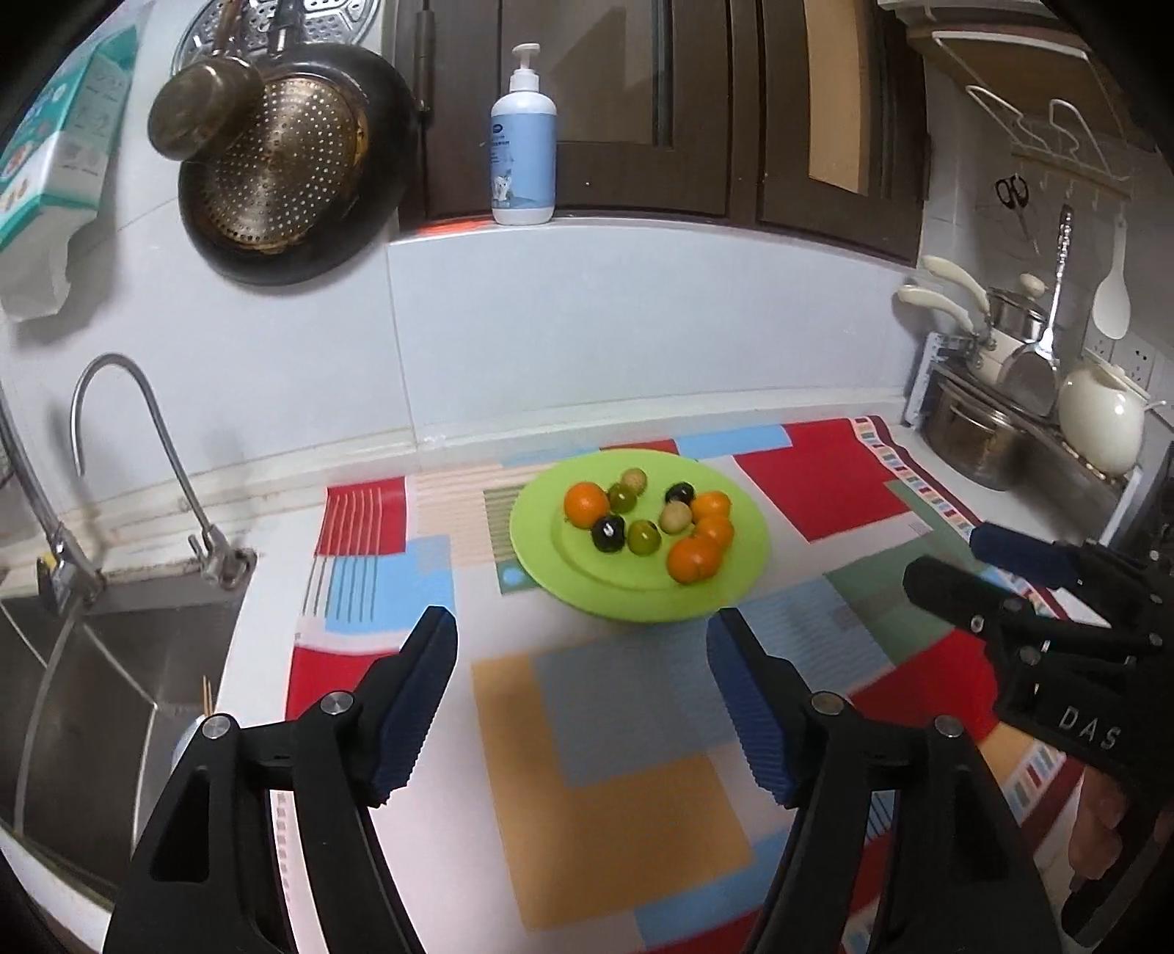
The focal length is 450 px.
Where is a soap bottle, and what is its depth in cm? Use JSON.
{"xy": [523, 133], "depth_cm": 29.1}
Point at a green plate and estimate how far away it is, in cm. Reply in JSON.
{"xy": [621, 584], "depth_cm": 33.8}
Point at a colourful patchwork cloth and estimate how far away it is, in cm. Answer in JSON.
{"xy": [580, 803], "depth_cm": 20.8}
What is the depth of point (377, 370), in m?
0.383
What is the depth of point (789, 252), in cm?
41.0
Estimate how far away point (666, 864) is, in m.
0.176
